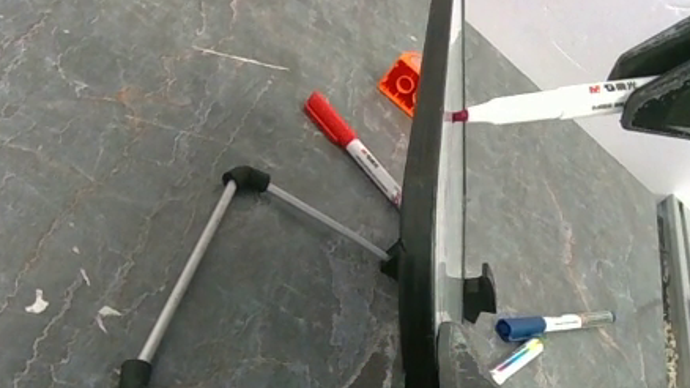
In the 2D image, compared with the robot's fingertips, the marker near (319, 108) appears higher.
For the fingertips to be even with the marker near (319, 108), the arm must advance 26.9 centimetres.
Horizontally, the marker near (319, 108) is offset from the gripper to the left.
